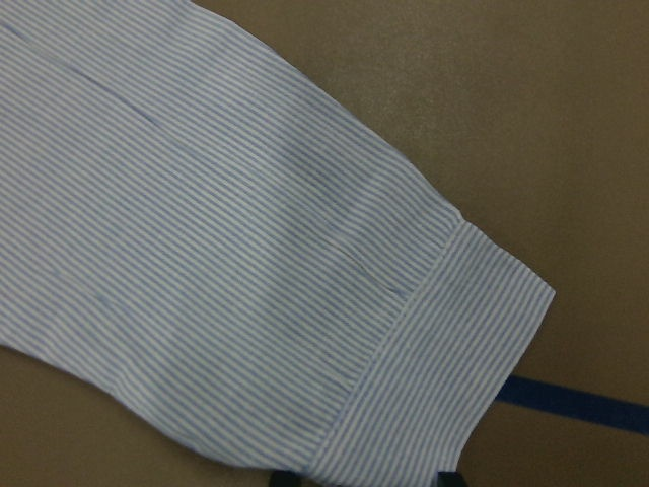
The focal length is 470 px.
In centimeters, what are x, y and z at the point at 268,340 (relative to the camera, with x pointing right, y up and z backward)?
(-2.1, -3.5, -16.8)

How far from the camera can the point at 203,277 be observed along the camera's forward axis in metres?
0.173

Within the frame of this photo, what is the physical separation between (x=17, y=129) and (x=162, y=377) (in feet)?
0.376

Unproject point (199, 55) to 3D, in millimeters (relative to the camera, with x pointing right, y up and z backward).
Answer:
(-51, 76, -191)

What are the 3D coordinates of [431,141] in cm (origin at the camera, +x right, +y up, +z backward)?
(4.1, 3.9, -18.4)

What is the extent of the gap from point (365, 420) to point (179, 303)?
0.256 feet

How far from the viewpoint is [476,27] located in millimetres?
192

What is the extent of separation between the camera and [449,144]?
18.4cm

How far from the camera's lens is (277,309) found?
170 mm

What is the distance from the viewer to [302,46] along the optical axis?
0.191 meters

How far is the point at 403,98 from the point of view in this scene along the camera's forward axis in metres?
0.187

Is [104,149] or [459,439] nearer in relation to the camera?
[459,439]

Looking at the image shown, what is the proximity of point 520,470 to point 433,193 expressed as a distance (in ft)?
0.338

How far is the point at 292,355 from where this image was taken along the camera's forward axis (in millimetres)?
167

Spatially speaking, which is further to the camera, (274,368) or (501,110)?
(501,110)

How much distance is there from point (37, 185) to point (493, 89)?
0.600 feet

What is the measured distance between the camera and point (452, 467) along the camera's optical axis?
161 mm

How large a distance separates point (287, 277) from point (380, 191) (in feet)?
0.157

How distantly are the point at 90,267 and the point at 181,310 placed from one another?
39 millimetres

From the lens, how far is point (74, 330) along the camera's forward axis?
0.558ft

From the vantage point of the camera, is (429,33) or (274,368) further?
(429,33)
